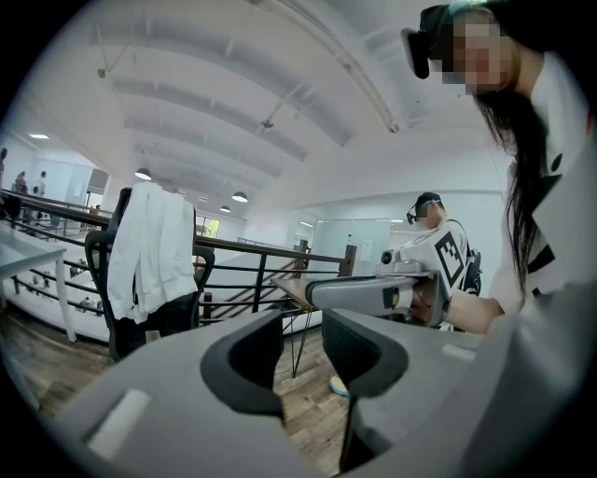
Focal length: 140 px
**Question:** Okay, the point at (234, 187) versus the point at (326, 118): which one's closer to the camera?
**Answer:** point at (326, 118)

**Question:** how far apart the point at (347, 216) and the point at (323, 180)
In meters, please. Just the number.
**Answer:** 2.06

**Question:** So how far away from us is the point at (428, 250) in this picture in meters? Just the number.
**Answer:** 0.12

